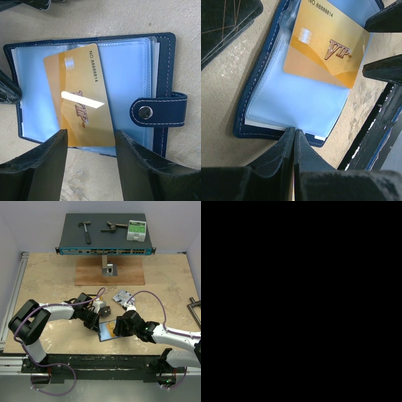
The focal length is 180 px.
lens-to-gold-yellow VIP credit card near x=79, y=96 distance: 15.8 cm
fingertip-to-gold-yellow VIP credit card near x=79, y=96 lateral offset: 0.9 cm left
